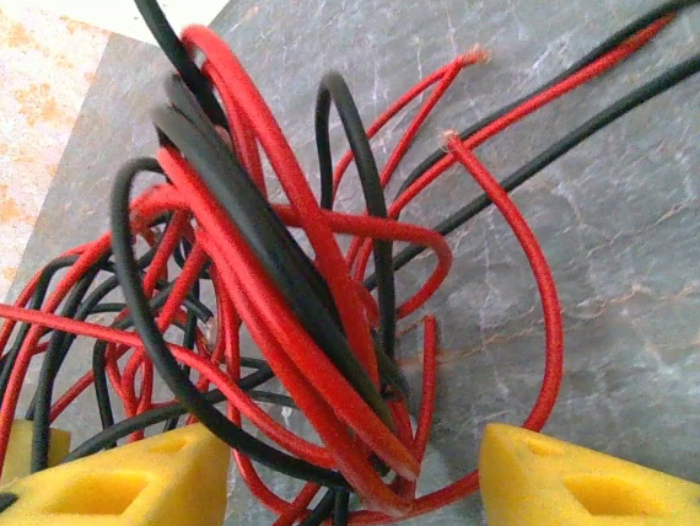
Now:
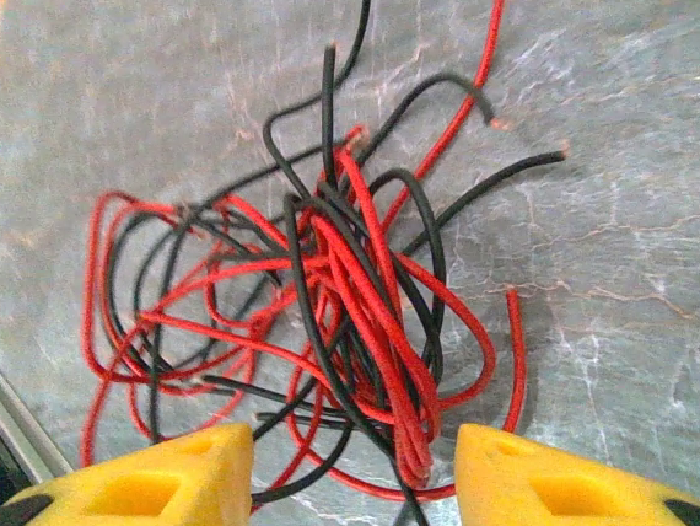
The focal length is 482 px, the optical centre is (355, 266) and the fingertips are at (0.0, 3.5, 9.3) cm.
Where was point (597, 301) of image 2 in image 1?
[699, 300]
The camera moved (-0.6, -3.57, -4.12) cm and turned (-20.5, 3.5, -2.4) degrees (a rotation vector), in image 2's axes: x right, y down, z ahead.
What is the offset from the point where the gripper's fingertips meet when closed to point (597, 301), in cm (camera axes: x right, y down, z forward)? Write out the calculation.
Match in image 1: (699, 300)
Lens distortion: small
With the camera's turn undone = (699, 300) rotated by (20.5, -3.5, 2.4) degrees = (669, 140)
Disparity in y = 140 - 301 = -161 px
Pixels from centre = 140 - 266 = -126 px
Depth = (focal length * move down - pixels from centre * move ahead) / disparity = (482 * (-3.57) - (-126) * (-4.12)) / (-161) = (-1720.74 - 519.12) / (-161) = -2239.86 / (-161) = 13.9 cm
Right of the camera = (x - centre x) * depth / focal length = (597 - 355) * 13.9 / 482 = 7.0 cm
Down from the camera = (y - centre y) * depth / focal length = (301 - 266) * 13.9 / 482 = 1.0 cm
Offset = (right, down, depth) - fingertips = (7.0, 1.0, 13.9) - (0.0, 3.5, 9.3) = (7.0, -2.5, 4.6) cm
Between the fingers? no
